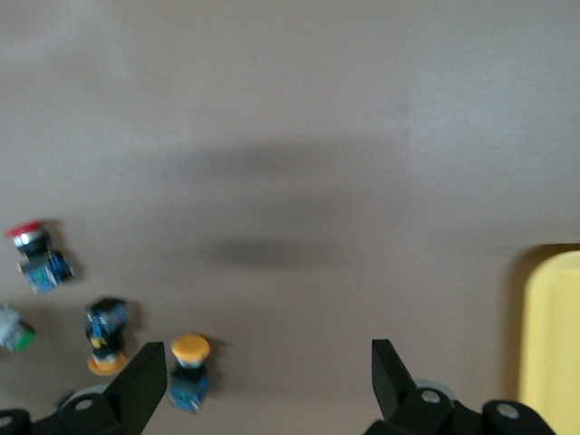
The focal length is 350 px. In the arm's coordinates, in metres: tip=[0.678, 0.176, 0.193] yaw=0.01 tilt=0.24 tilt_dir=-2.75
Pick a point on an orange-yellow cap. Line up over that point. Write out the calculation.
Orange-yellow cap: at (190, 348)
Going straight down, the gripper lands at: (322, 240)
Offset right in the image ~ -0.140 m
Offset up in the image ~ -0.123 m
Image right, in the arm's axes = (cos(yaw), sin(yaw)) = (cos(0.01), sin(0.01)) = (1.000, 0.010)
Image up, in the arm's axes = (-sin(yaw), cos(yaw)) = (-0.010, 1.000)
Move = offset right * image right + offset up * image up = -0.140 * (1.000, 0.010) + (-0.123) * (-0.010, 1.000) = (-0.139, -0.124) m
New position = tip + move = (0.678, 0.176) + (-0.139, -0.124) = (0.539, 0.052) m
Length of the move = sqrt((-0.139)**2 + (-0.124)**2) = 0.186 m
Lined up already (within 0.02 m)? 0.186 >= 0.02, so no
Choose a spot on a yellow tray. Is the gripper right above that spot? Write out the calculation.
Yellow tray: at (550, 337)
Going straight down, the gripper lands at: (322, 240)
Offset right in the image ~ 0.213 m
Offset up in the image ~ -0.085 m
Image right, in the arm's axes = (cos(yaw), sin(yaw)) = (cos(0.01), sin(0.01)) = (1.000, 0.010)
Image up, in the arm's axes = (-sin(yaw), cos(yaw)) = (-0.010, 1.000)
Move = offset right * image right + offset up * image up = 0.213 * (1.000, 0.010) + (-0.085) * (-0.010, 1.000) = (0.214, -0.083) m
New position = tip + move = (0.678, 0.176) + (0.214, -0.083) = (0.892, 0.093) m
Length of the move = sqrt(0.214**2 + (-0.083)**2) = 0.230 m
Lined up (within 0.02 m)? 0.230 >= 0.02, so no
